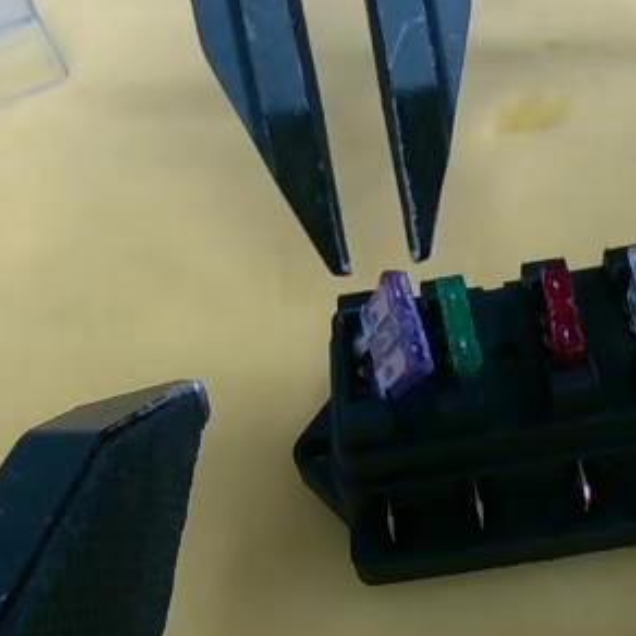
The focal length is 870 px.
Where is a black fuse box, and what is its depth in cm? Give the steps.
Location: (532, 460)
Opposite edges: (495, 290), (538, 559)
Span in pixels = √((538 − 495)² + (559 − 290)²) = 272 px
Actual span ≈ 4.6 cm
Depth = focal length × actual span / span in pixels = 870 × 4.6 / 272 = 14.7 cm
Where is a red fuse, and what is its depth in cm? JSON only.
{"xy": [567, 340], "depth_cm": 13.8}
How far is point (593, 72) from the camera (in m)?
0.232
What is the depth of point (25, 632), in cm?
6.0
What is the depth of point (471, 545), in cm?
14.4
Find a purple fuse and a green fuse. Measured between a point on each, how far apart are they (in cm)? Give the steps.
Purple fuse: at (393, 325), depth ≈ 14.3 cm
Green fuse: at (449, 288), depth ≈ 14.3 cm
Offset in the image plane ≈ 1.1 cm
Depth offset = 14.3 − 14.3 = 0.0 cm
Straight-line distance = √(offset in the image plane² + depth offset²) = √(1.1² + 0.0²) = 1.1 cm
